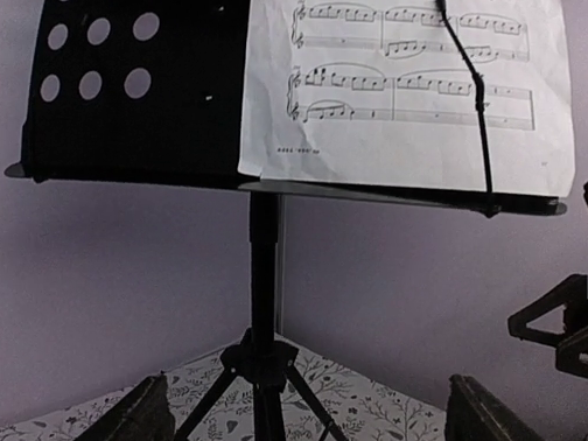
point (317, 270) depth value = 82.9 centimeters
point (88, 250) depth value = 58.7 centimeters
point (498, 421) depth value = 6.8 centimeters
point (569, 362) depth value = 18.0 centimeters
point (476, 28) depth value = 21.1 centimeters
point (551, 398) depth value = 54.3 centimeters
